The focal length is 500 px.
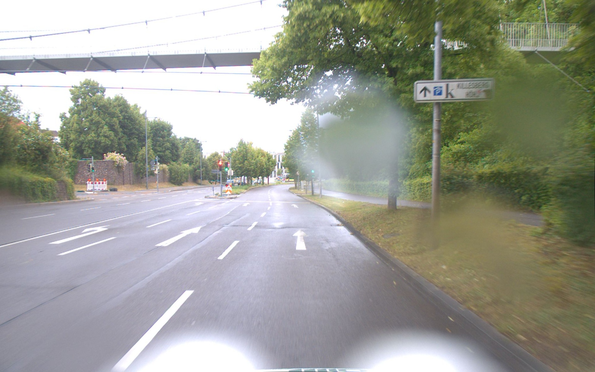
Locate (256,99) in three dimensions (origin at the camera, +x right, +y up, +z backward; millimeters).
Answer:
(-1488, 2577, -16178)

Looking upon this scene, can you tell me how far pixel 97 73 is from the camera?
69.6 ft

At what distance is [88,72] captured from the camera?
25081 millimetres

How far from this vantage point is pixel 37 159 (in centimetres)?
3195

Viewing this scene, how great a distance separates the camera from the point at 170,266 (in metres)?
9.05

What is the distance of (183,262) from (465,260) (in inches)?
202

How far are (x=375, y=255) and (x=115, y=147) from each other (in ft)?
215

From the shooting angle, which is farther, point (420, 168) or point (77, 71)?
point (420, 168)

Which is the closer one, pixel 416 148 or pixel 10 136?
pixel 10 136

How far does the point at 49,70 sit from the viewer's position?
23.7 m

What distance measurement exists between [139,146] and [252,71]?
64.6 metres

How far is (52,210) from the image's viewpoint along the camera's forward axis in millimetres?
25646

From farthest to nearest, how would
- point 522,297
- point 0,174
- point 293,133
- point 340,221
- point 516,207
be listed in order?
point 293,133 → point 0,174 → point 340,221 → point 516,207 → point 522,297

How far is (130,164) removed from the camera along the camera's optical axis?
67.9 metres

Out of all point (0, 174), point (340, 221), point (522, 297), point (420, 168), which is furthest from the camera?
point (420, 168)

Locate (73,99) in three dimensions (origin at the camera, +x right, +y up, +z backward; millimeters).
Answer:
(-31827, 11005, -69734)

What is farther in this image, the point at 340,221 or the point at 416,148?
the point at 416,148

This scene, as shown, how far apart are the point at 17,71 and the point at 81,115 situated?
4877cm

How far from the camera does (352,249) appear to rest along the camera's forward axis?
11.7m

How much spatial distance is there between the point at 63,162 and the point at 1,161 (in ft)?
30.8

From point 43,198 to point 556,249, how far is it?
95.7 ft

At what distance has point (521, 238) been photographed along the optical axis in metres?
8.14

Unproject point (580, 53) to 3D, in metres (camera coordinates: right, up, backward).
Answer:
(3.02, 1.34, -5.43)
